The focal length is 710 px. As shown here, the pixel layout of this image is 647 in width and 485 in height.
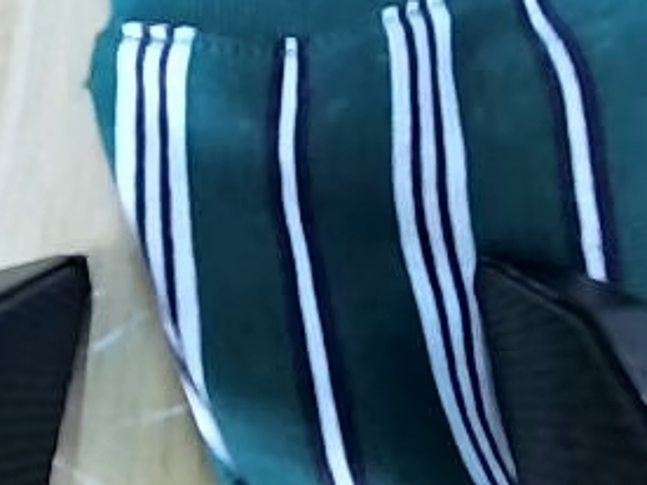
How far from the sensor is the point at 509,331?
0.302 ft

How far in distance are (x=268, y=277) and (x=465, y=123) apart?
3.4 cm

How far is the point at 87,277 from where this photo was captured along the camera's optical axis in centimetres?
9.6

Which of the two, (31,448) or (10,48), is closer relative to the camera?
(31,448)

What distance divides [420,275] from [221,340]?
0.094 ft

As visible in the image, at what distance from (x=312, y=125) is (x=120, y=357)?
0.140 ft

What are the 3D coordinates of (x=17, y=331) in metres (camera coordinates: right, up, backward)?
(-0.033, -0.010, -0.074)

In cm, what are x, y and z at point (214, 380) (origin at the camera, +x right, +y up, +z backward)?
(-1.5, -1.9, -9.6)

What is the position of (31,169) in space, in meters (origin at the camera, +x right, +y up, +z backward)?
(-0.044, 0.011, -0.101)

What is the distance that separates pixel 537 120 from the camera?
101 millimetres

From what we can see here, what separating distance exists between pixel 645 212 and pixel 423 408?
39 mm

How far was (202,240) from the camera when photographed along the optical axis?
0.328 feet

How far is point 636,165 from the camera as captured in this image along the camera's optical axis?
101 millimetres

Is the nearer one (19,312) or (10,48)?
(19,312)

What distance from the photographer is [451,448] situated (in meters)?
0.095

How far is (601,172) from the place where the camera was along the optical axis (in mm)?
100

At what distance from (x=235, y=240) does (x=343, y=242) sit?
0.015 m

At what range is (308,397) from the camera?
0.096 meters

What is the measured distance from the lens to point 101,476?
0.299 ft

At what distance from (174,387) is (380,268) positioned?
0.033 metres
